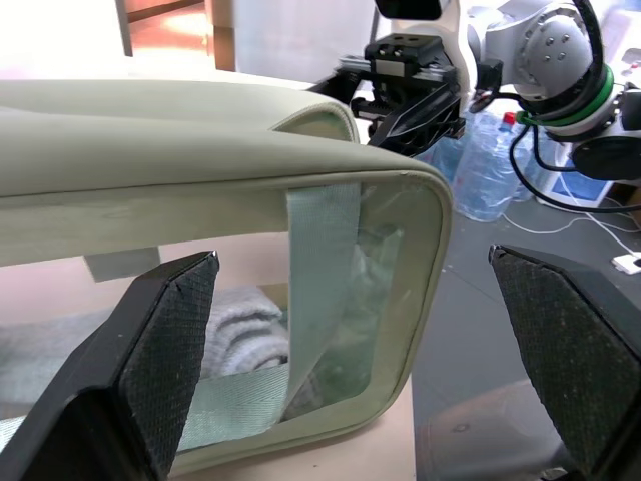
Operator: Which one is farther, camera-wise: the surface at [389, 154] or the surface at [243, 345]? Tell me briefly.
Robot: The more distant is the surface at [243, 345].
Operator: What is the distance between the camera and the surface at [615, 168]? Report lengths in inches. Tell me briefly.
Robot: 12.6 in, roughly.
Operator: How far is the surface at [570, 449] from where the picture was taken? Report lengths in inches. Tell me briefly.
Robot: The surface at [570, 449] sits about 2.7 in away.
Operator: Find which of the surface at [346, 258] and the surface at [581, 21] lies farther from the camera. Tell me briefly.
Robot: Probably the surface at [581, 21].
